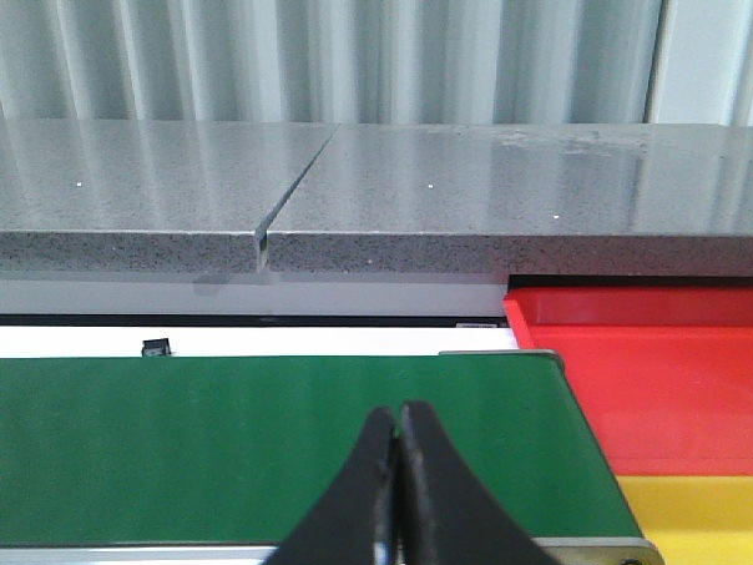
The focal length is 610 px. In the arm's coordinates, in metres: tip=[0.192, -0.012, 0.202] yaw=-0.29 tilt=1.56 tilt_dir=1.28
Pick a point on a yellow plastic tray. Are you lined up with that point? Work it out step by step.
Yellow plastic tray: at (724, 533)
Where the gripper would land if lowered vertically: below the picture
Error right in the picture ≈ 0.175 m
Error up in the picture ≈ 0.171 m
Picture right, in the arm's axes = (cos(yaw), sin(yaw)) = (cos(-0.29), sin(-0.29)) = (0.958, -0.286)
Picture up, in the arm's axes = (-sin(yaw), cos(yaw)) = (0.286, 0.958)
Move = error right * picture right + error up * picture up = 0.175 * (0.958, -0.286) + 0.171 * (0.286, 0.958) = (0.217, 0.114) m
Goal = tip + move = (0.192, -0.012) + (0.217, 0.114) = (0.409, 0.102) m
Distance to move = sqrt(0.217^2 + 0.114^2) = 0.245 m
Lined up (within 0.02 m)? 0.245 >= 0.02, so no
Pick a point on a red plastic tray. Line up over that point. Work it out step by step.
Red plastic tray: at (682, 374)
Where the gripper would land if lowered vertically: below the picture
Error right in the picture ≈ 0.223 m
Error up in the picture ≈ 0.338 m
Picture right, in the arm's axes = (cos(yaw), sin(yaw)) = (cos(-0.29), sin(-0.29)) = (0.958, -0.286)
Picture up, in the arm's axes = (-sin(yaw), cos(yaw)) = (0.286, 0.958)
Move = error right * picture right + error up * picture up = 0.223 * (0.958, -0.286) + 0.338 * (0.286, 0.958) = (0.310, 0.260) m
Goal = tip + move = (0.192, -0.012) + (0.310, 0.260) = (0.502, 0.248) m
Distance to move = sqrt(0.310^2 + 0.260^2) = 0.405 m
Lined up before the move (within 0.02 m)? 0.405 >= 0.02, so no
